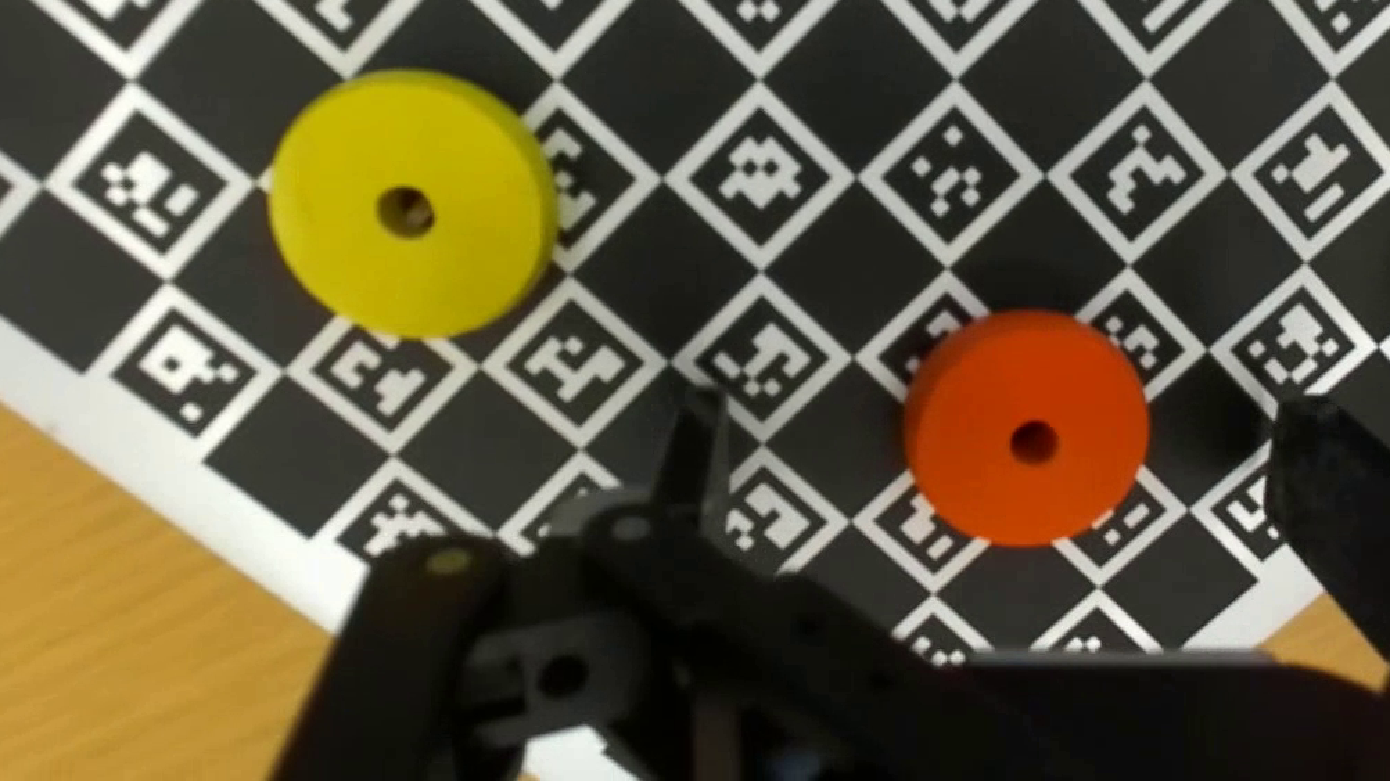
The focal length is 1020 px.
Question: Pretend the robot grabs the checkered board seen at (758, 81) and brings it to the orange disc seen at (1026, 395). Does the gripper carry it left or right in the frame?
Answer: right

Question: The yellow disc seen at (412, 158): which way does the checkered board seen at (758, 81) have to move to get there, right or left?
Answer: left

Question: From what you can see, is the orange disc seen at (1026, 395) narrow enough to fit between fingers opened to 0.7 in? Yes or no?
Answer: no

Question: Is the width of the yellow disc seen at (412, 158) under 0.9 in? Yes or no?
Answer: no

Question: To head to the orange disc seen at (1026, 395), should the yellow disc seen at (412, 158) move down or up in the image?
Answer: down

Question: Picture-wise, is the checkered board seen at (758, 81) up or down from the orange disc seen at (1026, 395)?
Answer: up

